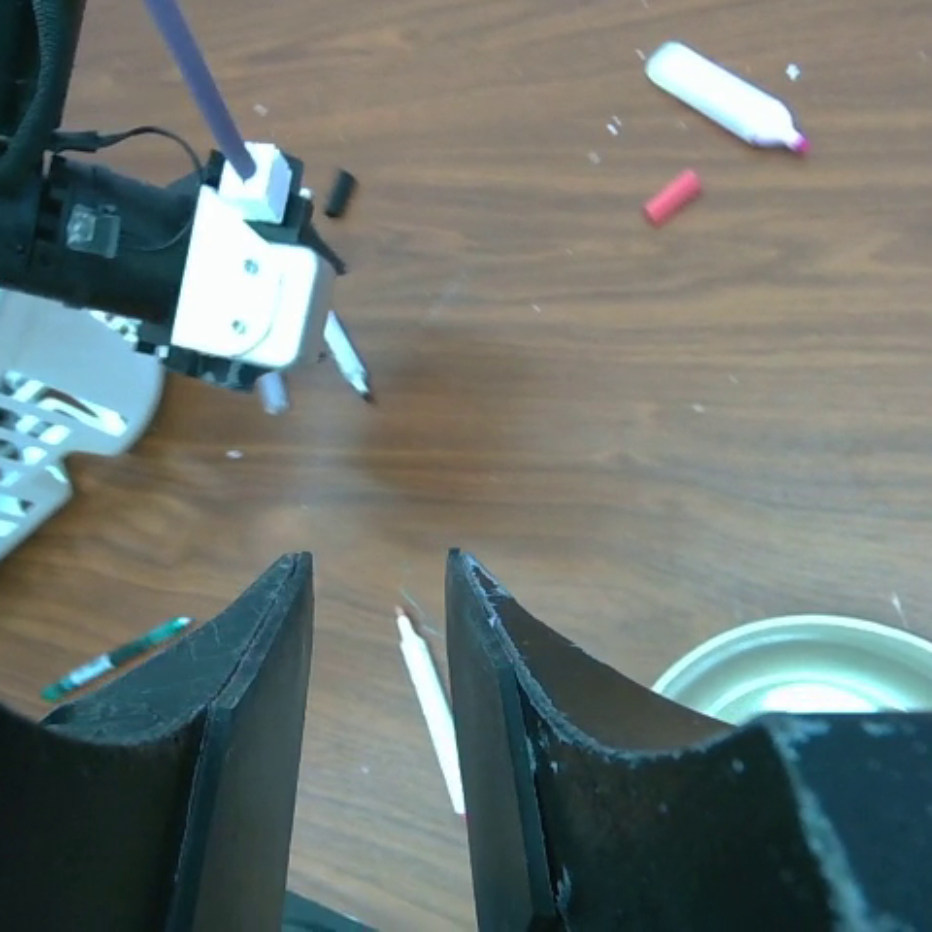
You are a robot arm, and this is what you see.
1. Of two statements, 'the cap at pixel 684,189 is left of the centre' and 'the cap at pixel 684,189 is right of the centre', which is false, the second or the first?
the first
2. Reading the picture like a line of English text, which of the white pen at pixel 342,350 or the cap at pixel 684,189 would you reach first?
the white pen
